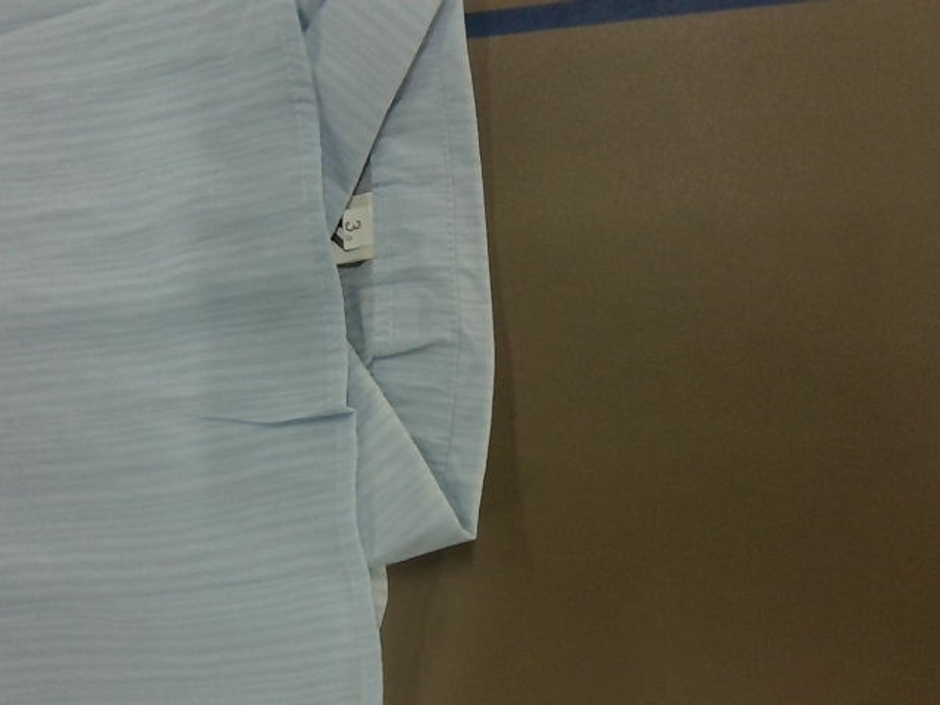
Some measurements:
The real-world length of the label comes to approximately 2cm.
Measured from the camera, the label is 25cm away.
